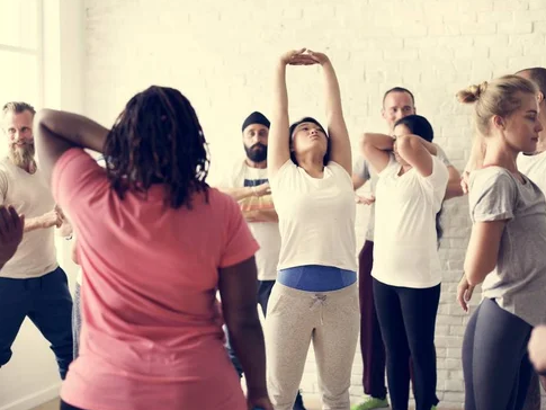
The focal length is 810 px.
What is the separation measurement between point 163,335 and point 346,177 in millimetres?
1790

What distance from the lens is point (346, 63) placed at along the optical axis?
16.0 ft

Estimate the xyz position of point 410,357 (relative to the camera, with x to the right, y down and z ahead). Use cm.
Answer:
(76, 84, 443)

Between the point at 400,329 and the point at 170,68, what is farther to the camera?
the point at 170,68

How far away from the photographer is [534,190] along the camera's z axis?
2.68 meters

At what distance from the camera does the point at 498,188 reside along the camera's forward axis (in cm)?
257

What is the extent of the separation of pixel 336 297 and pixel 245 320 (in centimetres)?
138

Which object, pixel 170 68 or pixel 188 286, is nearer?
pixel 188 286

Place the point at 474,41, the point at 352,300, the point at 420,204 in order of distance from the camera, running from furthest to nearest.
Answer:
the point at 474,41 → the point at 420,204 → the point at 352,300

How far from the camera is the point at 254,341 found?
195 centimetres

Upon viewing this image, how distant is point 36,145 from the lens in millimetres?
2005

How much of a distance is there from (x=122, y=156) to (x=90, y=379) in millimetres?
510

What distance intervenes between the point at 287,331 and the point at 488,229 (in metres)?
1.02

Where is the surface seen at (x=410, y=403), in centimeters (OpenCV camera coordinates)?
(82, 119, 483)

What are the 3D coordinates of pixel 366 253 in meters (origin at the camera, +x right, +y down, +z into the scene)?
(0.54, 0.28, 4.66)

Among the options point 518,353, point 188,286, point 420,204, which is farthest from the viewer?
point 420,204

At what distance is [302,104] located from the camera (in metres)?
4.98

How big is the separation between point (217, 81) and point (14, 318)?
2.00m

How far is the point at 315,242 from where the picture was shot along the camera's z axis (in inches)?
130

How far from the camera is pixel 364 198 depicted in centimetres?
462

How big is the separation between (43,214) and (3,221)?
1.88 meters

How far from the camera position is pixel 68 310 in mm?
4172

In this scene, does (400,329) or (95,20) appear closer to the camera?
(400,329)
